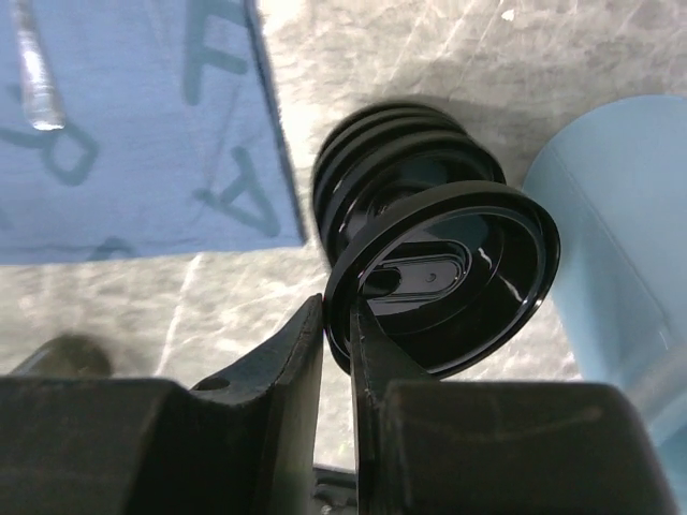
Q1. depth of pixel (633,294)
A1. 5.1 in.

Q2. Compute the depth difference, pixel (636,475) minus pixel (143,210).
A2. -9.8 in.

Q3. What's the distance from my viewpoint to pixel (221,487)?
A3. 2.0 in.

